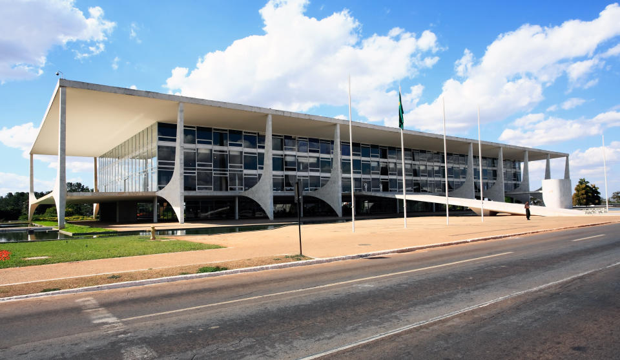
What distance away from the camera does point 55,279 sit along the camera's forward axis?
30.9 ft

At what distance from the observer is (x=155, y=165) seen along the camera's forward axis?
132 feet

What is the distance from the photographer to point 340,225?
30.3 m

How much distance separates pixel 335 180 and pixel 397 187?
18.4 metres

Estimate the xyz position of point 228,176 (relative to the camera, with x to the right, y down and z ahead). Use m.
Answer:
(-9.77, -0.47, 44.38)

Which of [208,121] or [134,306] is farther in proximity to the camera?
[208,121]

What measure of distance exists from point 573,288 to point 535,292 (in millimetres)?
929

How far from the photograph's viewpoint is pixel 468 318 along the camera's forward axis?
18.4 feet

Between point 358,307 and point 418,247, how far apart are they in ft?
29.8

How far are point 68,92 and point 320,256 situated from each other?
29804 mm

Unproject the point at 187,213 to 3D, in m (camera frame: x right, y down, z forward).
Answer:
(-14.84, 4.07, 44.62)

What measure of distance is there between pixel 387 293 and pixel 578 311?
3.10 metres

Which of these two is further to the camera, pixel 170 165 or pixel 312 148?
pixel 312 148

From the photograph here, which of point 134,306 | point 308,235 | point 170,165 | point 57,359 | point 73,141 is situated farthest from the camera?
point 73,141

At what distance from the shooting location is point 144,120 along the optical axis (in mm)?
40688

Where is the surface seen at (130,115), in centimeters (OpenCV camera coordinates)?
(-1889, -681, 3878)

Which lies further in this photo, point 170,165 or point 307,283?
point 170,165

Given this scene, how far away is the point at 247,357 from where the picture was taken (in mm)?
4352

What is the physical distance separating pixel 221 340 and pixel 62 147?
34606 mm

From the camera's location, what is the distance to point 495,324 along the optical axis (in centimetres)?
532

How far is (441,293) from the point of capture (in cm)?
721

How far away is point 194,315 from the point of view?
6215 mm

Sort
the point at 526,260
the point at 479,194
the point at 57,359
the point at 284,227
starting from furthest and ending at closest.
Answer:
the point at 479,194 → the point at 284,227 → the point at 526,260 → the point at 57,359
